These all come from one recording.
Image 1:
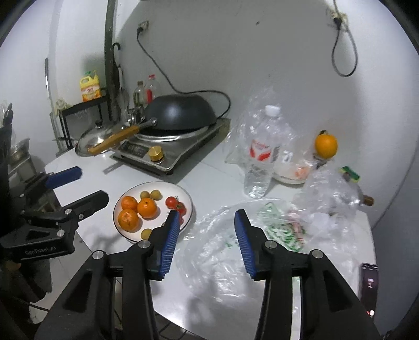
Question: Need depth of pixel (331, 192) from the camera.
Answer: 25.3 centimetres

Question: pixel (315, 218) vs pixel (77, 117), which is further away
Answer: Pixel (77, 117)

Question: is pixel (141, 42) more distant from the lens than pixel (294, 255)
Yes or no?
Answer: Yes

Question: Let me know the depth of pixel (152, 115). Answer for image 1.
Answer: 51.8 centimetres

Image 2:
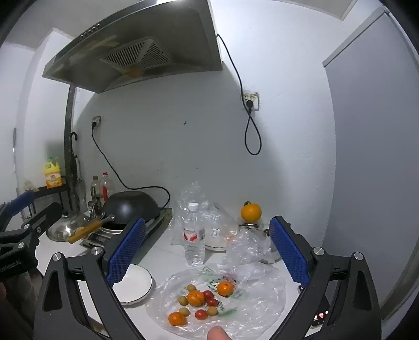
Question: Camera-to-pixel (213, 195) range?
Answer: 82.2 centimetres

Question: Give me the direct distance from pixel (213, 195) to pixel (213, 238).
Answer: 28.0 centimetres

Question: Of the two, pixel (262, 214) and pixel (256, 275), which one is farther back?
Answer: Pixel (262, 214)

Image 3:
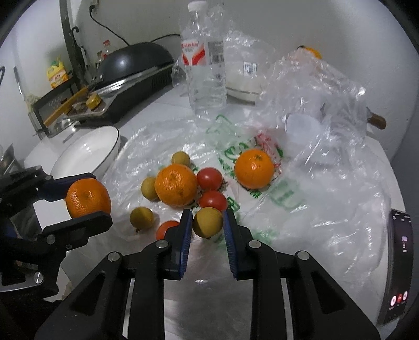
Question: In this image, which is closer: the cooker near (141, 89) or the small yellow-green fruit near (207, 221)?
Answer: The small yellow-green fruit

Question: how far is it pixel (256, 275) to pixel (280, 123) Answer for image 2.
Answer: 68.1 centimetres

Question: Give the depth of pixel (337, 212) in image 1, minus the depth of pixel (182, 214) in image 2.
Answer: -31.7 centimetres

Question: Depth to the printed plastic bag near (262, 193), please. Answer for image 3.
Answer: 17.3 centimetres

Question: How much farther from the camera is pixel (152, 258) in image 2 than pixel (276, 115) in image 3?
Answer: 35.9 centimetres

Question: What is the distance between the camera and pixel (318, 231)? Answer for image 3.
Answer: 12.6 centimetres

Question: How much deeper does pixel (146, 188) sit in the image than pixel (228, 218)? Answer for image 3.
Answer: 6.5 centimetres

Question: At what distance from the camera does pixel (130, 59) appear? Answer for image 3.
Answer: 36.3 centimetres

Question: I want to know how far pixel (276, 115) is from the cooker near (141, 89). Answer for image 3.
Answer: 37.8 centimetres

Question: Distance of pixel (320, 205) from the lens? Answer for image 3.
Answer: 14.1 centimetres

